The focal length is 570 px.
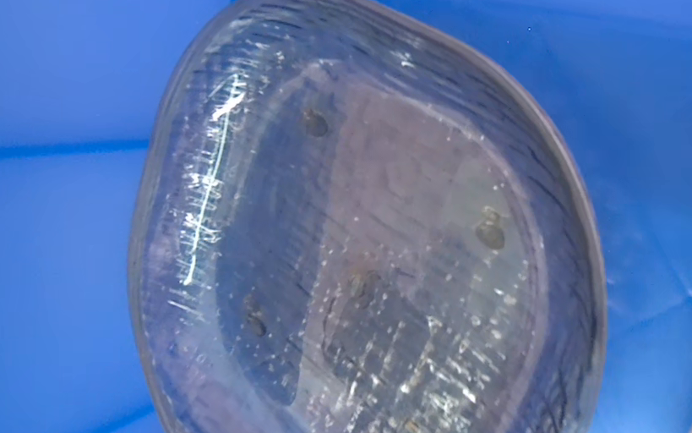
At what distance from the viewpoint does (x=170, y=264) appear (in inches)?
7.74

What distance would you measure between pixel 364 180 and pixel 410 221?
0.057 ft

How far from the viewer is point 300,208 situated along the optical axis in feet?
0.581

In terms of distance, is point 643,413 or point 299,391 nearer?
point 643,413

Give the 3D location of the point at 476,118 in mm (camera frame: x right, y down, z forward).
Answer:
(31, -21, 128)

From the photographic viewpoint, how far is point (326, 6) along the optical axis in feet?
0.466

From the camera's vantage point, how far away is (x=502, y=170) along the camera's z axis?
12.8cm

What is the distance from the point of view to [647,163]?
12.5cm

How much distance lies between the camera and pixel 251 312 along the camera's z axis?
196 millimetres

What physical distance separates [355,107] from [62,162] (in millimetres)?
91

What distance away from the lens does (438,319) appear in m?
0.153

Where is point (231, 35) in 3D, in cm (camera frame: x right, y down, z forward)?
(-3.0, -4.7, 16.3)

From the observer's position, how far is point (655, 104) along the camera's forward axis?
122mm

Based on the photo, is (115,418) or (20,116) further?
(115,418)

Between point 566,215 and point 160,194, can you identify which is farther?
point 160,194

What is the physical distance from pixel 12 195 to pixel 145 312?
4.9cm

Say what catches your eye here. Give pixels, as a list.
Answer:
- clear glass plate (357, 261)

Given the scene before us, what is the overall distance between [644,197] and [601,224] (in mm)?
13
